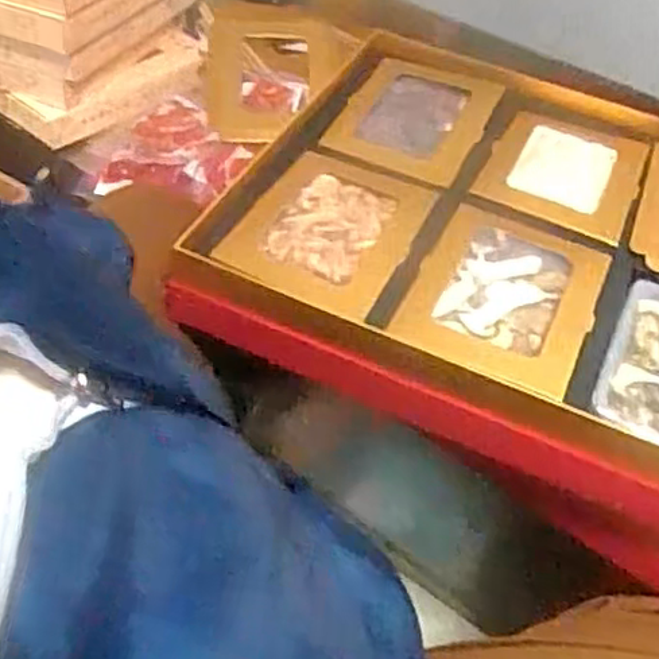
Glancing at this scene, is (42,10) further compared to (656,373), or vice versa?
(42,10)

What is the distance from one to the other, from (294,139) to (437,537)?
45.8 cm

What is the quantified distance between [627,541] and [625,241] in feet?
0.80

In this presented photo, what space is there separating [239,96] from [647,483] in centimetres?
64.4

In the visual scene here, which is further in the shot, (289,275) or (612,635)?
(289,275)

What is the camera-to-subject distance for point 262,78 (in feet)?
3.24

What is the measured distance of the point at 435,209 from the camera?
0.73 meters

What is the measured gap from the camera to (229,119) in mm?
983

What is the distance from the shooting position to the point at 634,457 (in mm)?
576

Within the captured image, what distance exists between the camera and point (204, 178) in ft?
3.00

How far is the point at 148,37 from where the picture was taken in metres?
0.98

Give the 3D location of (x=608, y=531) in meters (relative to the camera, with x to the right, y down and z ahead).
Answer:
(0.199, 0.144, 0.636)

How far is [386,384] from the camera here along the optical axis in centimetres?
62.8

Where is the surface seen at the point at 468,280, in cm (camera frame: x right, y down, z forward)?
(10.9, -3.9, 67.7)

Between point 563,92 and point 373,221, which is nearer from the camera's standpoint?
point 373,221

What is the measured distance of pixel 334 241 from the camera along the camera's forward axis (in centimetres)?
68.5

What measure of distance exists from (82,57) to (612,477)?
691 millimetres

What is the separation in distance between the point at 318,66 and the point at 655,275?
0.56m

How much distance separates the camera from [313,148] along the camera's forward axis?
2.525ft

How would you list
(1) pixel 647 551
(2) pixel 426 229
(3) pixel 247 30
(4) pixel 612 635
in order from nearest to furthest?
(4) pixel 612 635 → (1) pixel 647 551 → (2) pixel 426 229 → (3) pixel 247 30

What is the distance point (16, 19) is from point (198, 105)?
22.9 cm

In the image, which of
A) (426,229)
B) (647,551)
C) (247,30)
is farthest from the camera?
(247,30)

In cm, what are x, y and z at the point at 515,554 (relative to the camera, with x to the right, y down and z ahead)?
(19.5, 23.6, 93.0)
